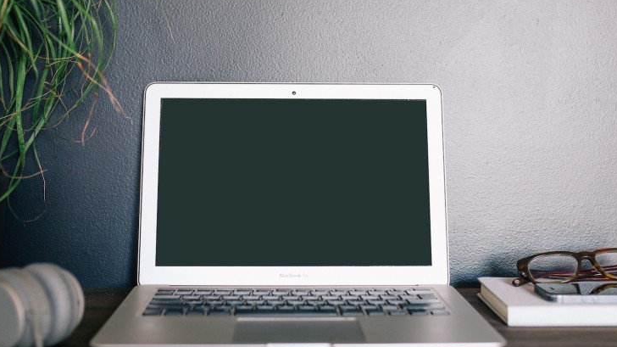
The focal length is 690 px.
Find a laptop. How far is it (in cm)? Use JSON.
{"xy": [292, 225], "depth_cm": 72.3}
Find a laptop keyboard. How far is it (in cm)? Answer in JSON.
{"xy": [297, 304], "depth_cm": 64.3}
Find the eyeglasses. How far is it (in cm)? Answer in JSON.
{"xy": [574, 269], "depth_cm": 75.4}
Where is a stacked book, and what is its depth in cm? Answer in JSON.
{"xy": [596, 313], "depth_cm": 61.5}
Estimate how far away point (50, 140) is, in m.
0.779
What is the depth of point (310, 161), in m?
0.734
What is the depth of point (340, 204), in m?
0.728
